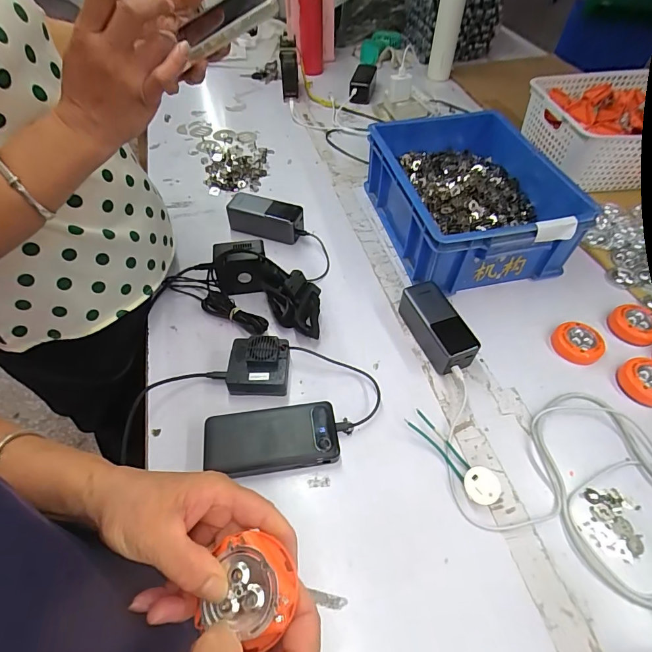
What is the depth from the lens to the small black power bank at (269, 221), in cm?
70.5
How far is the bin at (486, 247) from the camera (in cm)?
69.9
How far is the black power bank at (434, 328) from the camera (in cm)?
56.6
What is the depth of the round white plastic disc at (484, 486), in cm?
44.9
